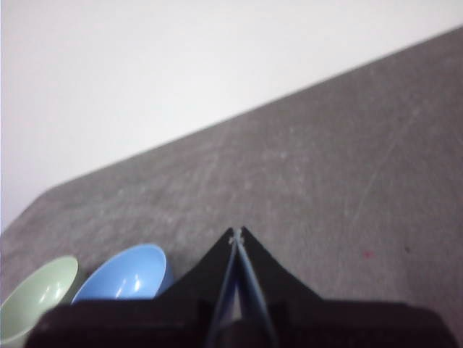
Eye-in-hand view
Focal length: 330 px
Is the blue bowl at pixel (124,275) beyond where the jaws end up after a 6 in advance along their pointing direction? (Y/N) Y
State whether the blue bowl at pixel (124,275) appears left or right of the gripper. left
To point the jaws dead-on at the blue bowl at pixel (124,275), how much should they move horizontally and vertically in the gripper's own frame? 6.0 in to the left, then 8.5 in down
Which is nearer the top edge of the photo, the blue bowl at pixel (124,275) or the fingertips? the fingertips
